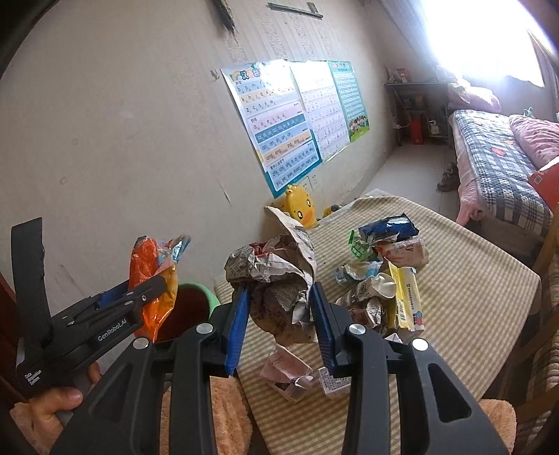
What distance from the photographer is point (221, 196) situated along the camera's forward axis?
731mm

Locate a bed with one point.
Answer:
(496, 158)

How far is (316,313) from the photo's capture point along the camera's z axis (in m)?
0.096

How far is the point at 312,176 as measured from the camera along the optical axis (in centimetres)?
107.1

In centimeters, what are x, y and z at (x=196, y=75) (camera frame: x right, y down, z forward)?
(-28.3, -54.7, 54.2)

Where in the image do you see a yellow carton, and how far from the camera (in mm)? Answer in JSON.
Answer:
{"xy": [409, 298], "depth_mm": 276}

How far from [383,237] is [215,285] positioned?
1.288 ft

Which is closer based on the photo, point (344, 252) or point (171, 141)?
point (344, 252)

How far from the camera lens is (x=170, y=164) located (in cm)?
57.5

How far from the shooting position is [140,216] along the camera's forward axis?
54.2 cm

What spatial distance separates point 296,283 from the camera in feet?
0.379

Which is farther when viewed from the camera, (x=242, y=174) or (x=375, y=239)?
(x=242, y=174)

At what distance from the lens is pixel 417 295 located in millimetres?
273

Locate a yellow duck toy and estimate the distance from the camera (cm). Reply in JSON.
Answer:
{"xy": [300, 207], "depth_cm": 91.6}

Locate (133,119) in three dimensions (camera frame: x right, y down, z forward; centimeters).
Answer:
(-42.5, -33.9, 45.0)

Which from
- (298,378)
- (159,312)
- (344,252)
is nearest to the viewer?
(159,312)

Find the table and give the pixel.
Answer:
(472, 298)

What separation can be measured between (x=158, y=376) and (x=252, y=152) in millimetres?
821

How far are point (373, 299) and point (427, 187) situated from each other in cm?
147.1

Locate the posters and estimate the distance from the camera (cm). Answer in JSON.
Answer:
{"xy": [280, 123], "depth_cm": 84.9}

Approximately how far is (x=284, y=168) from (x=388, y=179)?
1.080 m

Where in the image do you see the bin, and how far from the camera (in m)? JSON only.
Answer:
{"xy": [189, 308], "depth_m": 0.496}

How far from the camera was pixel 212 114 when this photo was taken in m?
0.629
